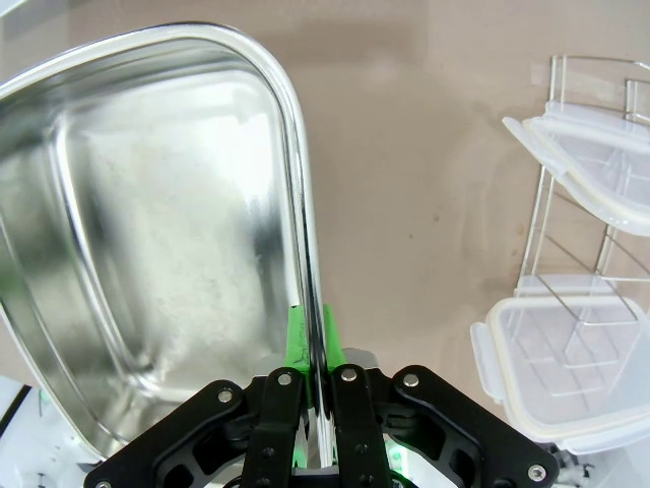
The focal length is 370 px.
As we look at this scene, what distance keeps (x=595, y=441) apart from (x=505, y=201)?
0.676 feet

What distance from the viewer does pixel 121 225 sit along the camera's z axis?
269mm

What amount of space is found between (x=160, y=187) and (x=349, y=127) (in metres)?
0.149

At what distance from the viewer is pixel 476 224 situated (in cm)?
29.6

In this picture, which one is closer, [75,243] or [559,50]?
[559,50]

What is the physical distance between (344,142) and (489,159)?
117 millimetres

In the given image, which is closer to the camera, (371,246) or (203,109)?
(203,109)

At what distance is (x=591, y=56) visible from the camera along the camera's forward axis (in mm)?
221

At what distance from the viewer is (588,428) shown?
19.0 cm

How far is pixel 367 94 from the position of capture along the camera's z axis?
25.9 cm

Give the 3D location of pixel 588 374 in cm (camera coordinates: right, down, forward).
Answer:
(21.7, 10.1, 23.7)

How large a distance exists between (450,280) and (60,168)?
345 mm

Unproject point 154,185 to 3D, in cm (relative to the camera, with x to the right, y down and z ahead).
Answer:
(-12.5, -4.8, 25.1)

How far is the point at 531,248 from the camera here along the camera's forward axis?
300 mm

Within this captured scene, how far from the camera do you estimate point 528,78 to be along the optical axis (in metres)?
0.240

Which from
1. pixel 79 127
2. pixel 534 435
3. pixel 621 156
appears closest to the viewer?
pixel 534 435

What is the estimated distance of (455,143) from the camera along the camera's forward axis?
269mm

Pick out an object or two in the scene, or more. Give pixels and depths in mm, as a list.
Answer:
- rack (578,273): 304 mm
- lid (574,376): 237 mm
